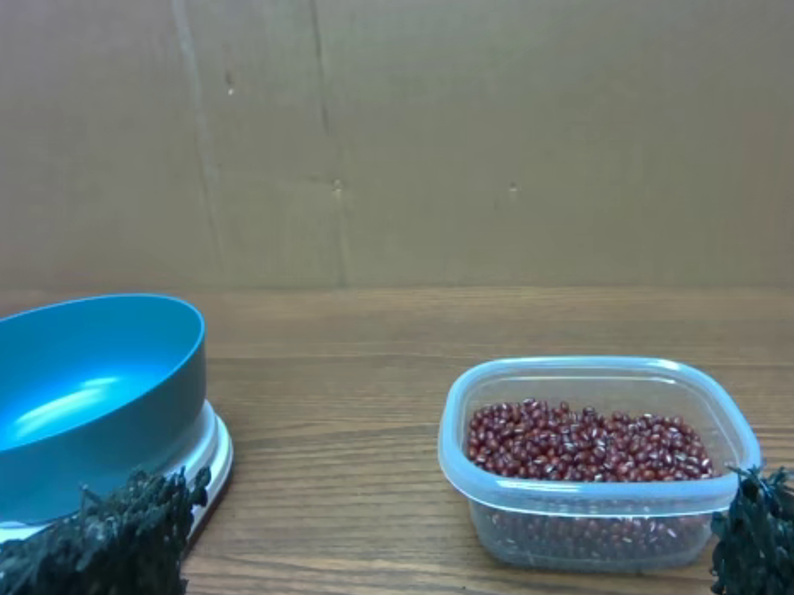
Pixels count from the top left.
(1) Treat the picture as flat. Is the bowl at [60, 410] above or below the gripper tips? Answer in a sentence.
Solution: The bowl at [60, 410] appears above the gripper tips in the picture.
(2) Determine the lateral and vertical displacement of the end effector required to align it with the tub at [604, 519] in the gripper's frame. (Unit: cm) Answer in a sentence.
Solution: The sideways and vertical offset from the gripper's axis to the tub at [604, 519] is 6.5 cm to the right and 12.7 cm down.
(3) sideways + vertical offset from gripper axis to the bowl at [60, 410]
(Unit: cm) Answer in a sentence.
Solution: The sideways and vertical offset from the gripper's axis to the bowl at [60, 410] is 26.9 cm to the left and 14.5 cm down.
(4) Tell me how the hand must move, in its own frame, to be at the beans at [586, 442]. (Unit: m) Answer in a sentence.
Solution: Using the gripper's own axes, the move from the fingertips to the beans at [586, 442] is 0.069 m to the right, 0.129 m down and 0.180 m forward.
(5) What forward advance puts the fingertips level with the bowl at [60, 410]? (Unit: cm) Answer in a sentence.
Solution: The fingertips would come level with the bowl at [60, 410] after a forward move of 22.9 cm.
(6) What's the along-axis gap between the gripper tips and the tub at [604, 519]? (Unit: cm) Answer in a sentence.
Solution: The fingertips would come level with the tub at [604, 519] after a forward move of 12.1 cm.
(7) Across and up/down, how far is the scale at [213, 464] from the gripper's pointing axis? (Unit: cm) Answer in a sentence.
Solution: The sideways and vertical offset from the gripper's axis to the scale at [213, 464] is 15.7 cm to the left and 16.3 cm down.
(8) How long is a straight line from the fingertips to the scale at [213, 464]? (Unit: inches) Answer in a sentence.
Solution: Measured from the fingertips, the scale at [213, 464] is 11.9 in away.
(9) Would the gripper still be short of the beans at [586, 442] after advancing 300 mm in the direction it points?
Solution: no
